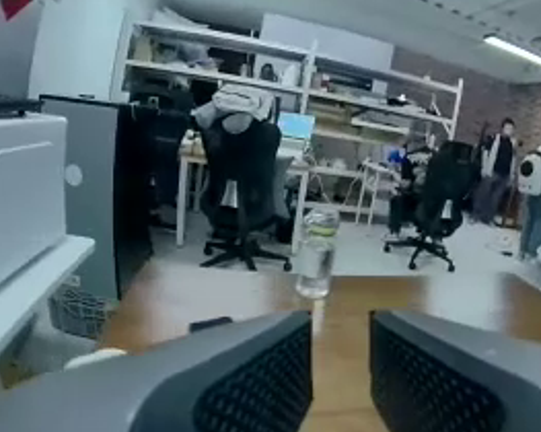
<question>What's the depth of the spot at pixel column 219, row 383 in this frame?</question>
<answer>Roughly 7.4cm.</answer>
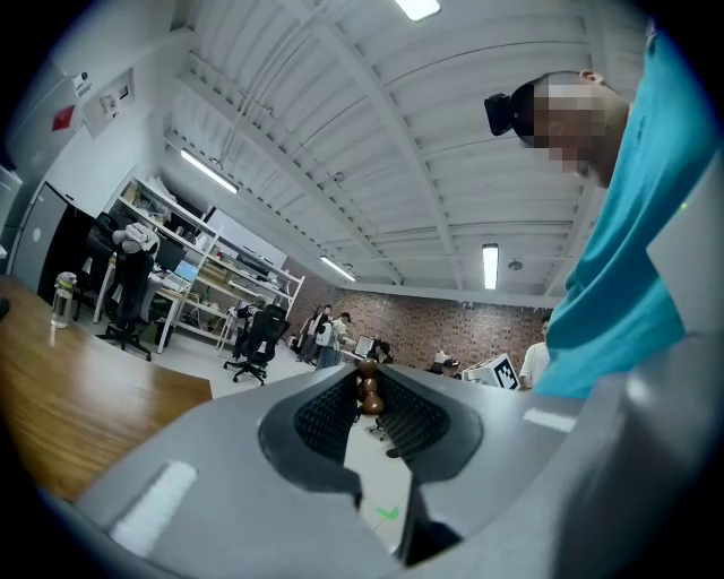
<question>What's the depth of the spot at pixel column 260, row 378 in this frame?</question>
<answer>Roughly 187.0cm.</answer>
